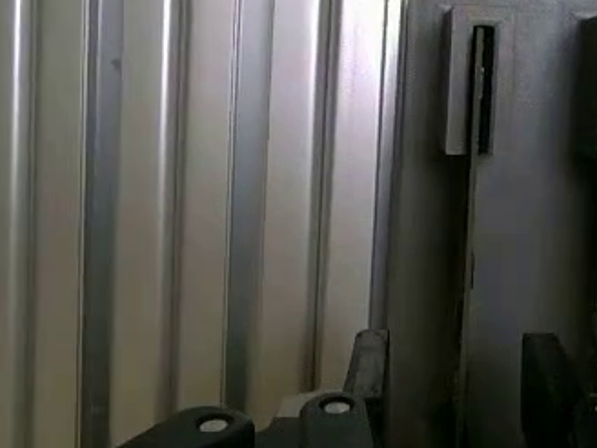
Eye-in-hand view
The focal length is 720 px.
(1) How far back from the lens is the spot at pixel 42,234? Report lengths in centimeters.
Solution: 20.7
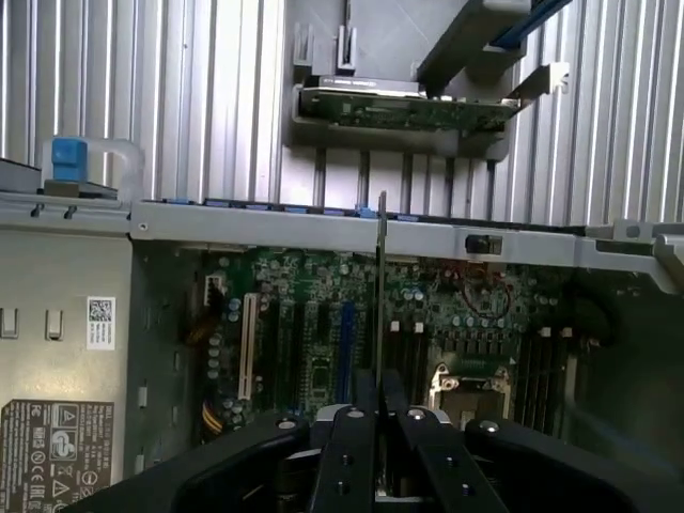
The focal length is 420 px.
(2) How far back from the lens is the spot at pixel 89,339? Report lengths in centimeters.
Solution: 19.9
